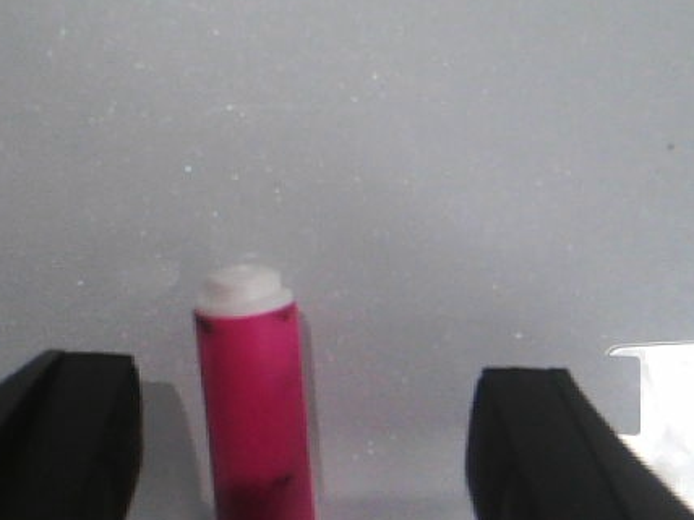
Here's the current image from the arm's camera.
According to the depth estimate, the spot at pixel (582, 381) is 0.135 m from the camera.
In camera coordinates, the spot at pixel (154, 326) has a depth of 0.133 m.
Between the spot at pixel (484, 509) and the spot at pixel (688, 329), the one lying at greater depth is the spot at pixel (688, 329).
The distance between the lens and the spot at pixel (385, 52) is 0.128 m.
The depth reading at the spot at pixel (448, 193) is 0.131 m.
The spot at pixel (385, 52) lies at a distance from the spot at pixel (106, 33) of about 0.046 m.
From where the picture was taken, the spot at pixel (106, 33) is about 0.127 m away.
